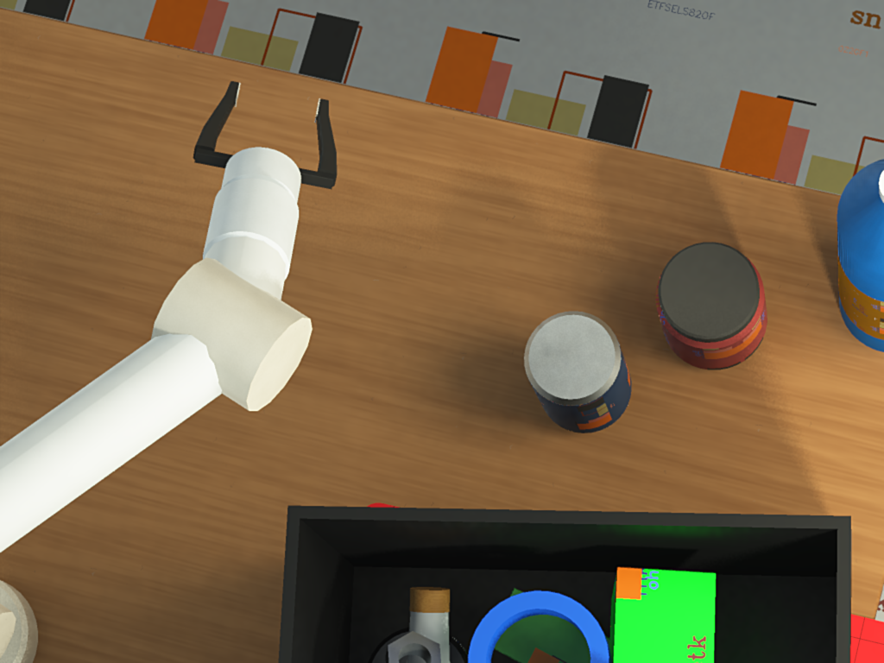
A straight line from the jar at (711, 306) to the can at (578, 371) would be 0.11 m long.
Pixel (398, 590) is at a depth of 2.11 m.
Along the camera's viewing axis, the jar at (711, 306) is 2.04 m out.
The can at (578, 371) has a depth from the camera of 2.03 m.
